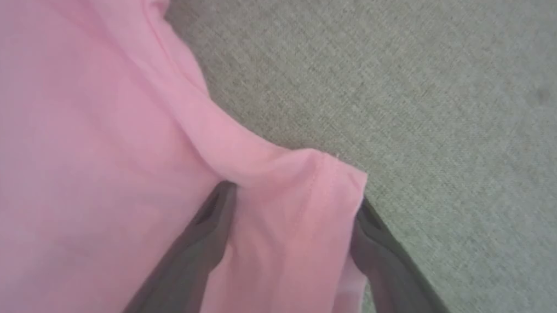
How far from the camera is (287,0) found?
0.107 metres

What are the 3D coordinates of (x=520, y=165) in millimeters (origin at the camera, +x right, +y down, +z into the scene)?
(122, 5, 133)

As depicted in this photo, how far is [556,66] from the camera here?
0.479 ft

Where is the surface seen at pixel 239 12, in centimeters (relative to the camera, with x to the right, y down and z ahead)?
(-1.5, -5.5, 10.4)

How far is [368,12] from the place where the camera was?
116 millimetres

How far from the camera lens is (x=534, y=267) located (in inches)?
5.20

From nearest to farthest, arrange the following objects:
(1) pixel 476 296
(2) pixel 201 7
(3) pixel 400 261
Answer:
1. (3) pixel 400 261
2. (2) pixel 201 7
3. (1) pixel 476 296

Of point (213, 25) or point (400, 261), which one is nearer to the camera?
point (400, 261)

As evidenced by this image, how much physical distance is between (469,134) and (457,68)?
0.032 metres

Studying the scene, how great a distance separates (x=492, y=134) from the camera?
129 mm

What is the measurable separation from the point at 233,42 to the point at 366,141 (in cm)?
6.5

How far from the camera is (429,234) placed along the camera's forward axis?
117mm

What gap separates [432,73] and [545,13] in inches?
3.73

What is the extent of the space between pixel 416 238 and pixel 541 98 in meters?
0.107

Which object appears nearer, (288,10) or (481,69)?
(288,10)

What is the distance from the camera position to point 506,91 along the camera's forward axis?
0.134m

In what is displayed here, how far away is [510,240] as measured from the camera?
0.129 meters

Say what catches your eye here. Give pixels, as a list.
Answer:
- leg hem (334,179)
